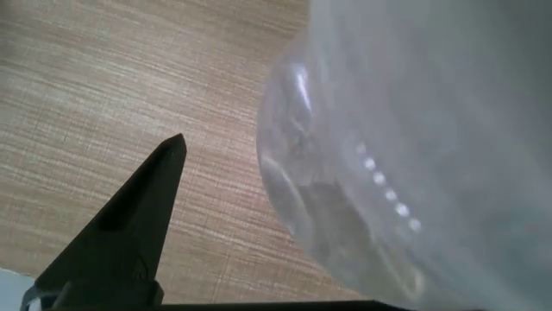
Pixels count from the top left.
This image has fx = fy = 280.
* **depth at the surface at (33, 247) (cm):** 19.4
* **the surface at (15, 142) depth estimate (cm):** 20.1
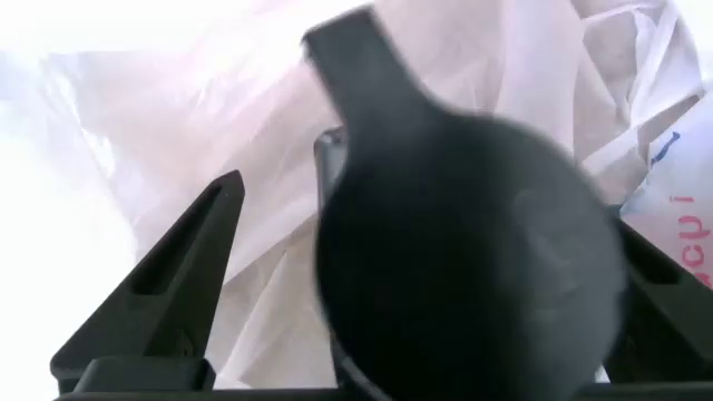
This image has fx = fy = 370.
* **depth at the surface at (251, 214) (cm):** 15.5
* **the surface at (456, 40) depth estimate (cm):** 16.8
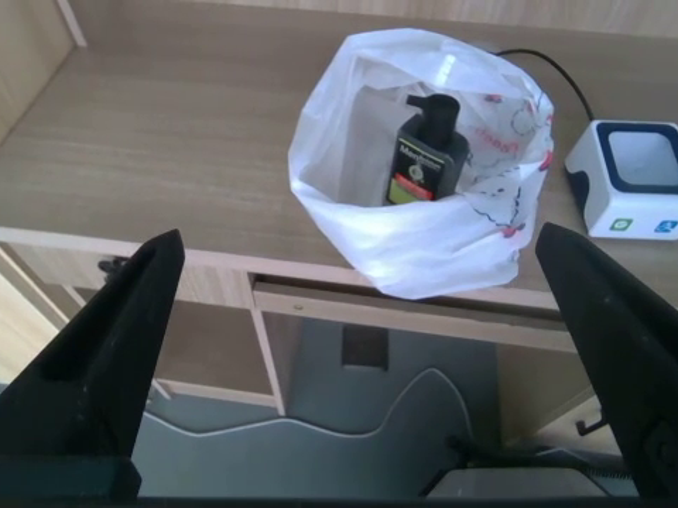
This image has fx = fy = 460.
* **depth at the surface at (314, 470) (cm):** 100.4
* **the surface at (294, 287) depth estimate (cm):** 56.4
